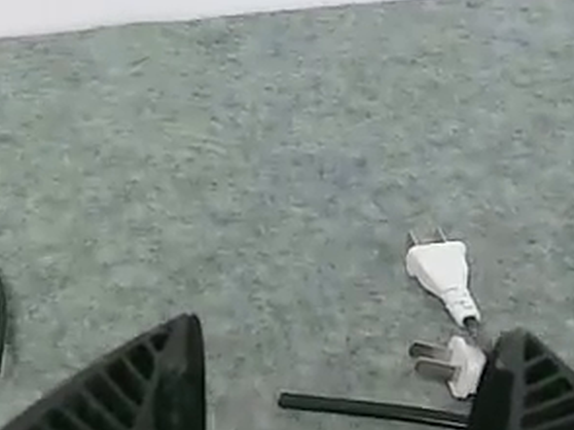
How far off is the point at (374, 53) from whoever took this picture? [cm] 46.3cm
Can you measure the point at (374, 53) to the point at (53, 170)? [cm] 18.1cm
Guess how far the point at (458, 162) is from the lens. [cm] 40.0cm
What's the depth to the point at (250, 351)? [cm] 31.5cm
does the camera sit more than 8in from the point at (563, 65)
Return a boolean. True
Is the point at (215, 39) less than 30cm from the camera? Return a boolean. False
